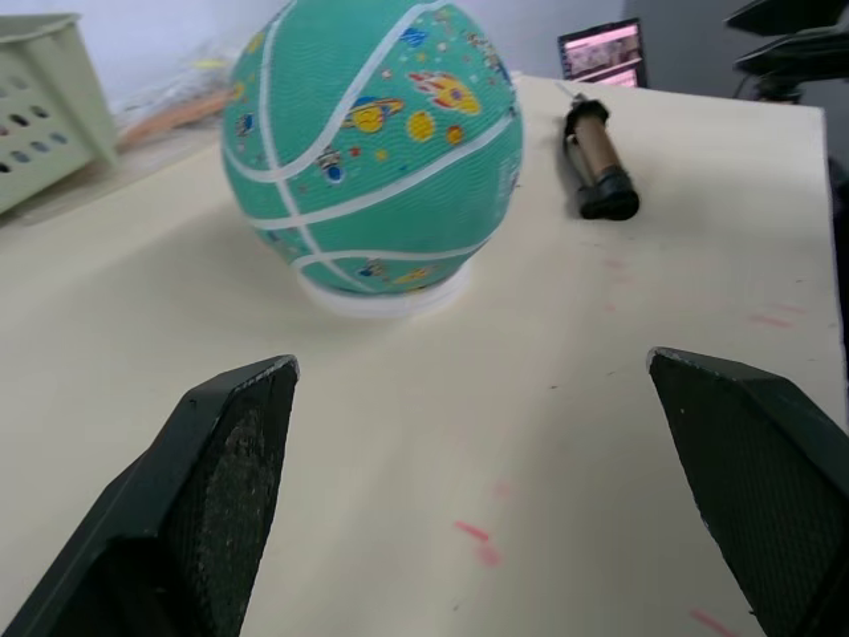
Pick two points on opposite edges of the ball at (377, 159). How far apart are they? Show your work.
True size ≈ 15.1 cm
Edge pixels: (222, 159), (522, 159)
Size in pixels = 522 − 222 = 300 px
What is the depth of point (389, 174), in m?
0.225
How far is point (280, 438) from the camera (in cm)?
9.2
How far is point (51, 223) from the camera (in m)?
0.403
